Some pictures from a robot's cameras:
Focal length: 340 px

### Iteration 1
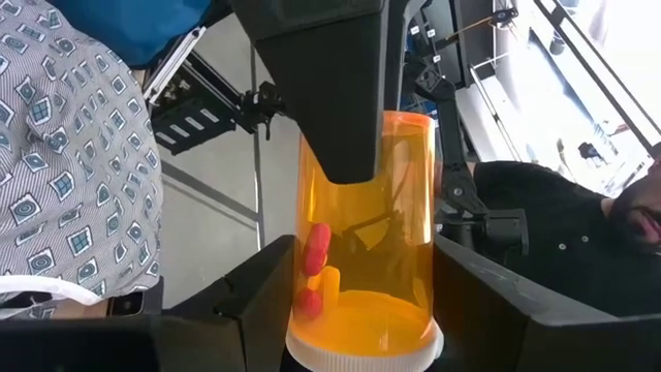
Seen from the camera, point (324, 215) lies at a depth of 0.09 m.
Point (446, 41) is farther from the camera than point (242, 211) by 3.01 m.
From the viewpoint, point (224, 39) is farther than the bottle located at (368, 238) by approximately 2.67 m.
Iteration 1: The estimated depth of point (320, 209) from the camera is 0.09 m.

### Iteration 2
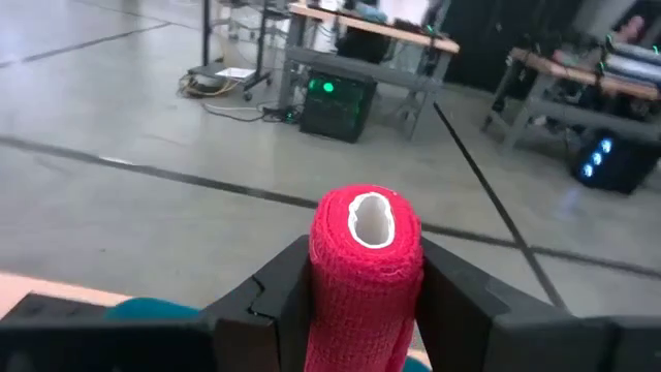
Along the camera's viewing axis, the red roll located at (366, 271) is 0.08 m out.
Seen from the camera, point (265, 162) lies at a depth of 2.09 m.
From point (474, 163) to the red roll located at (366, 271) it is 2.95 m.
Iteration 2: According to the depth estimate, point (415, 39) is 2.32 m from the camera.
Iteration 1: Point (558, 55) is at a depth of 3.48 m.

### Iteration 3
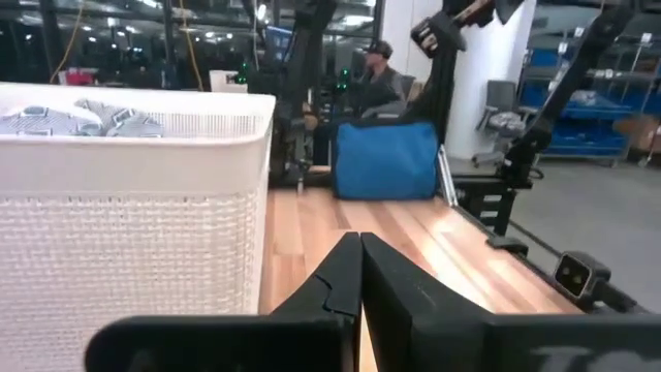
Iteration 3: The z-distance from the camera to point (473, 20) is 0.48 m.
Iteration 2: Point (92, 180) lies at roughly 1.62 m from the camera.
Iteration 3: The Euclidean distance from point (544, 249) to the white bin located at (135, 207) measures 2.78 m.
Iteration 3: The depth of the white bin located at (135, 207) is 0.15 m.
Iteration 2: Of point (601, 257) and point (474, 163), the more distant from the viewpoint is point (474, 163).
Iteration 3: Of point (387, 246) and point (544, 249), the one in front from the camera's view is point (387, 246).
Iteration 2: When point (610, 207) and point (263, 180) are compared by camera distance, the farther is point (610, 207).
